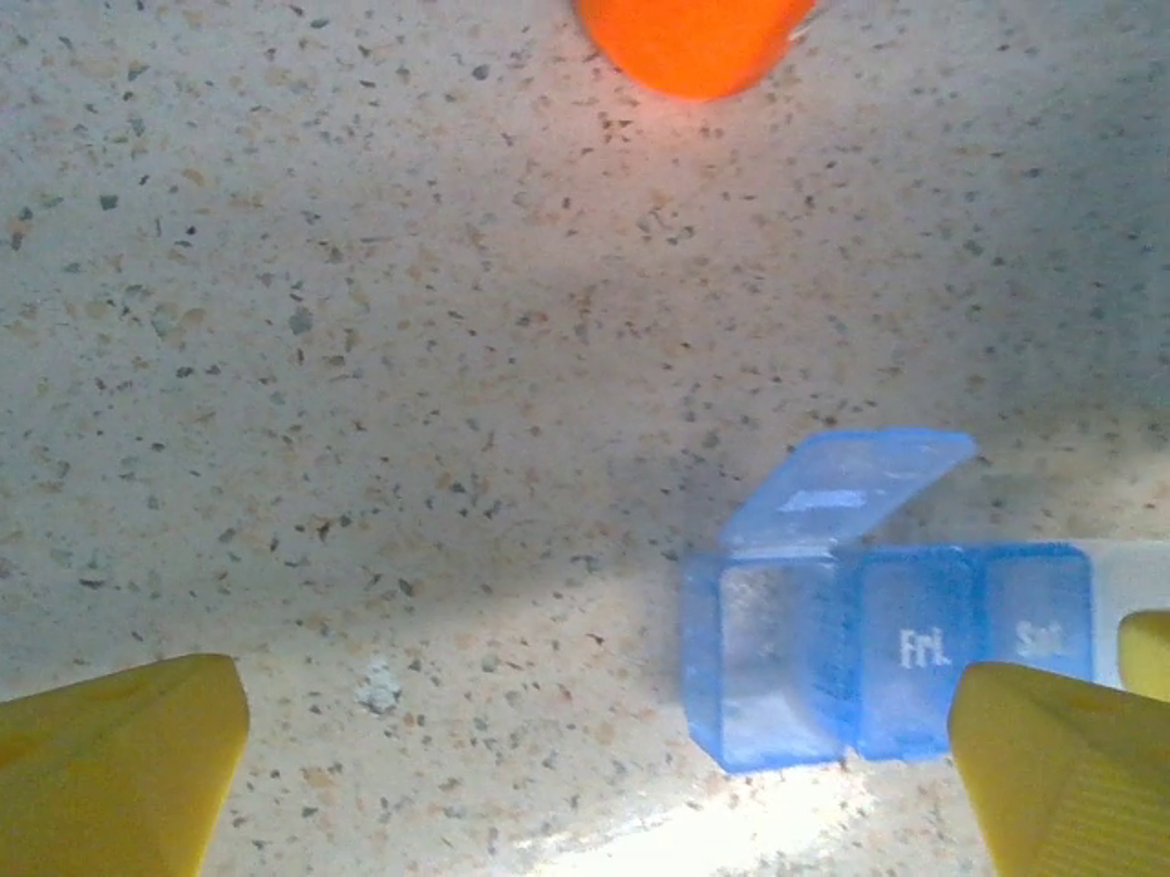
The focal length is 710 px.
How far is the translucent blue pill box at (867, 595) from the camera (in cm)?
14.9
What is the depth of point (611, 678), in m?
0.145
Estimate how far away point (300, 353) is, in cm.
13.4
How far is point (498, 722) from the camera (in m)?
0.139
